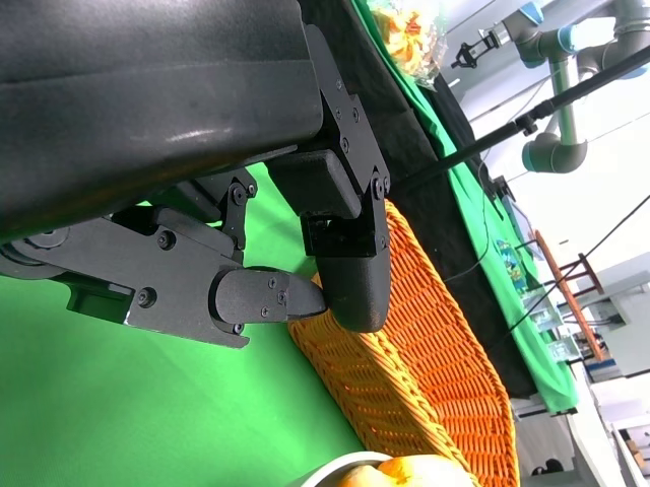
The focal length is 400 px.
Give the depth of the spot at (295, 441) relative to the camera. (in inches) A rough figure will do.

11

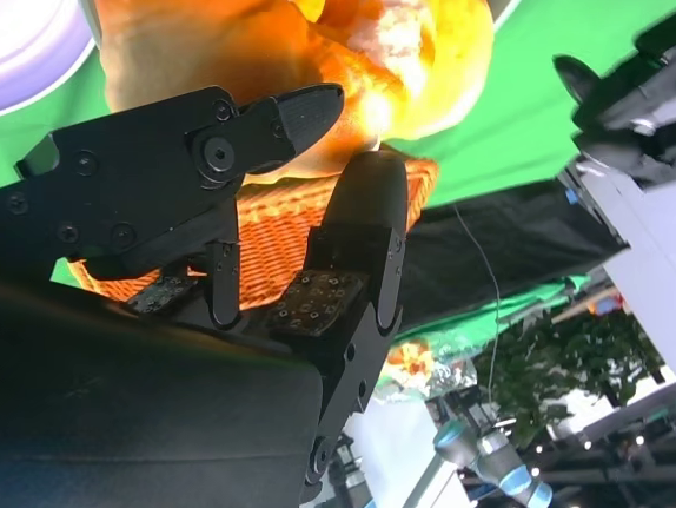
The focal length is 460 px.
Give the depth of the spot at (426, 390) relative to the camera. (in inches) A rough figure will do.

38

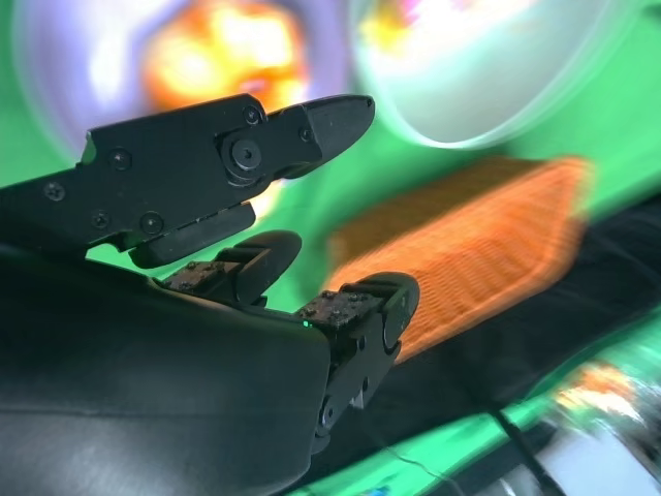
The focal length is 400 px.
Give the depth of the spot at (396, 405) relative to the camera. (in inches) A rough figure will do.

33

